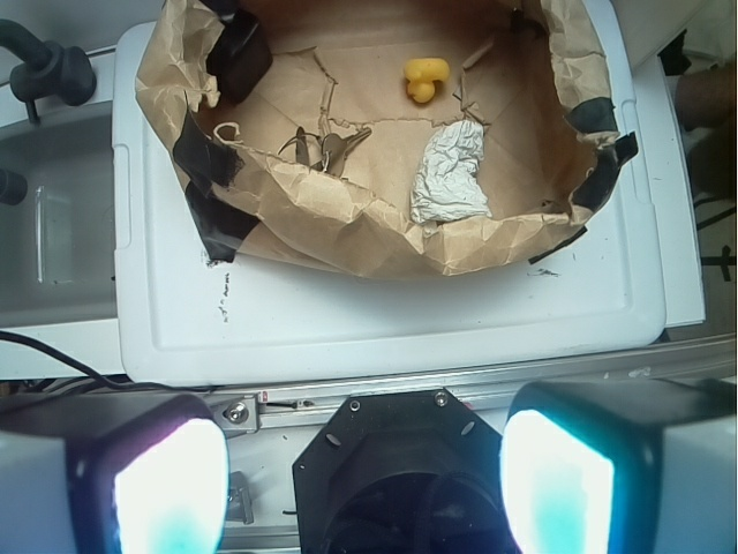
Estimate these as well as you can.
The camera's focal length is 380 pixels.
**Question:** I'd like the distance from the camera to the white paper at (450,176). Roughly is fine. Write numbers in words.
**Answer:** Twenty-five centimetres.

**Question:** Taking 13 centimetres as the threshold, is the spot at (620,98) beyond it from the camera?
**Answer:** Yep.

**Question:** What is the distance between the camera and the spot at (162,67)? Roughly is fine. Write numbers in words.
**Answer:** Nineteen centimetres.

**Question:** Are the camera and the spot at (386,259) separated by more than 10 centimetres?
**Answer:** Yep.

